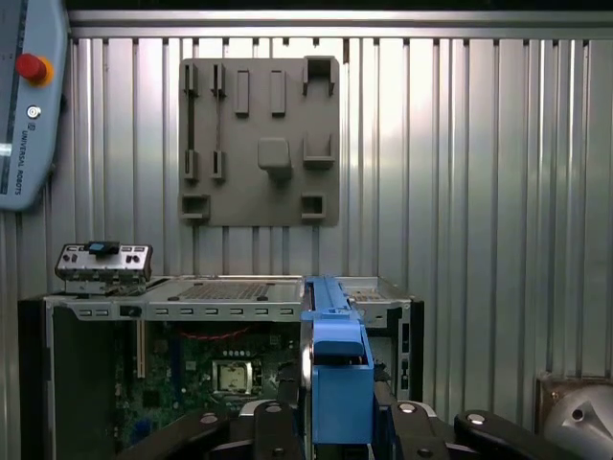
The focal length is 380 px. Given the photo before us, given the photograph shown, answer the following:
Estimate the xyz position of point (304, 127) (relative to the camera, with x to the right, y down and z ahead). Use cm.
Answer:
(-0.3, -13.8, 49.0)

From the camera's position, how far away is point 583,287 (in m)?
0.506

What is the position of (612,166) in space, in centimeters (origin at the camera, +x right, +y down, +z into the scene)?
(41.1, -9.2, 50.3)

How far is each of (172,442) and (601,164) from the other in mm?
612

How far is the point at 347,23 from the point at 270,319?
1.313 feet

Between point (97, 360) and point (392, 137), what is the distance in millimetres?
457

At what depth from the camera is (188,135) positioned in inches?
18.91

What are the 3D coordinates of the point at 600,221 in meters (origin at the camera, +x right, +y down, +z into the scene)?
(0.396, -0.017, 0.504)

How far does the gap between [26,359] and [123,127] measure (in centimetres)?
30.2

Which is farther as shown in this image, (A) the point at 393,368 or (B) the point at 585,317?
(B) the point at 585,317

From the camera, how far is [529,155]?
0.501m

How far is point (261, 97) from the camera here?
0.488 metres

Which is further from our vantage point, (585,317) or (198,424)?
(585,317)

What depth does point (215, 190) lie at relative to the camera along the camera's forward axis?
49.3 centimetres

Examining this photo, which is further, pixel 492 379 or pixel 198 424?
pixel 492 379

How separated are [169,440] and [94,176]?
0.492 metres

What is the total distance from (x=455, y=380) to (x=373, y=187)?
0.283 m

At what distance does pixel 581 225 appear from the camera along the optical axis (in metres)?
0.504

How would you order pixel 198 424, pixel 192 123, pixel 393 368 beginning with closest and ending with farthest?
pixel 198 424 < pixel 393 368 < pixel 192 123

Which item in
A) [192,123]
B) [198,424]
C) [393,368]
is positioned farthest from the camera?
[192,123]

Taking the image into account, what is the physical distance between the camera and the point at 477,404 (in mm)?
508

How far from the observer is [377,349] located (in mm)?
344

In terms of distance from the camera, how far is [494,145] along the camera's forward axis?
50.1 centimetres
